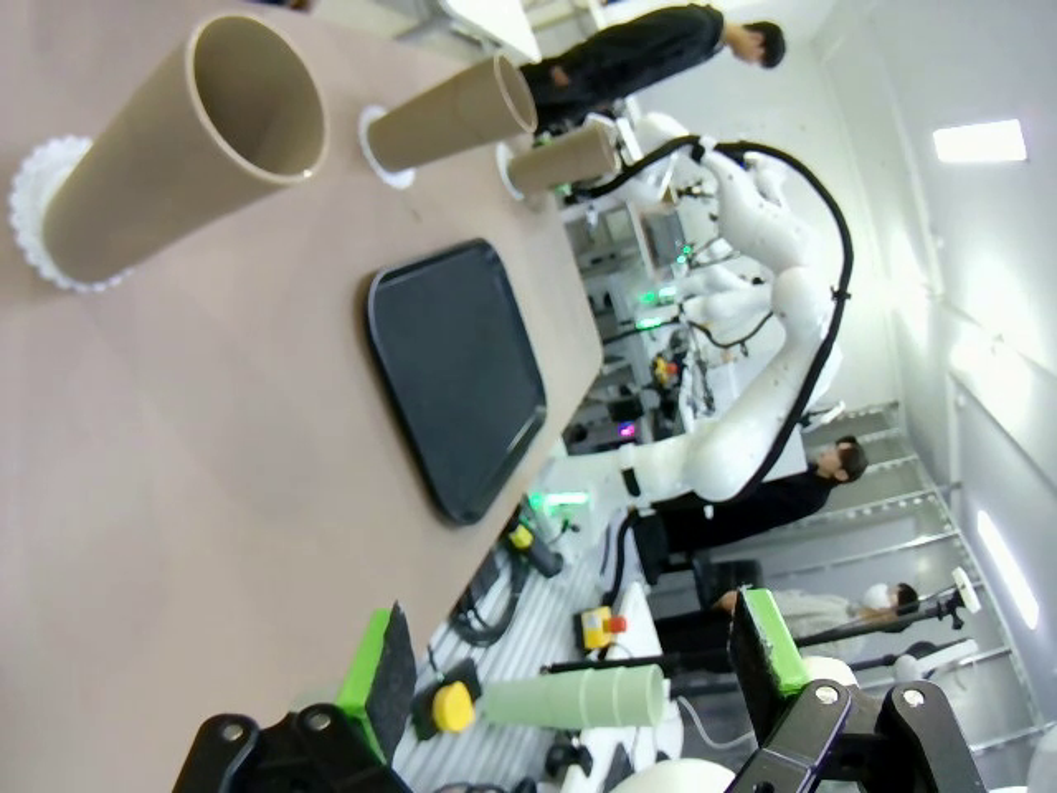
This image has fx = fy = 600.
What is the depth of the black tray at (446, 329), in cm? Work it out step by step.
Physical size ≈ 26.2 cm
Opposite edges: (421, 261), (501, 487)
Size in the image = √((501 − 421)² + (487 − 261)²) = 240 px
Depth = focal length × physical size / size in the image = 600 × 26.2 / 240 = 65.5 cm
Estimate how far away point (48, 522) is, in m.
0.229
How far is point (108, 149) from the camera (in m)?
0.201
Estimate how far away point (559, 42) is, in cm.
352.1
